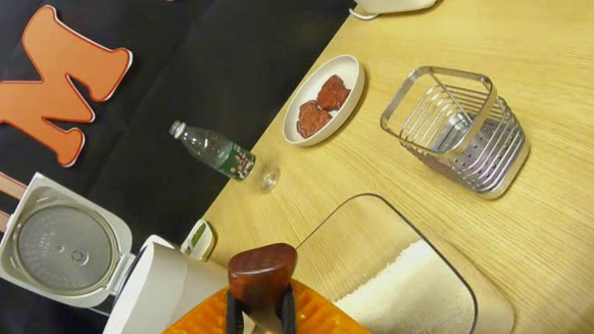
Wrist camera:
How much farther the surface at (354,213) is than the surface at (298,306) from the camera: 273 millimetres.
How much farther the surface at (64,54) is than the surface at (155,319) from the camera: 288 millimetres.
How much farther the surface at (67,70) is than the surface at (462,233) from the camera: 341 millimetres.
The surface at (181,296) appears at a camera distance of 315 millimetres.
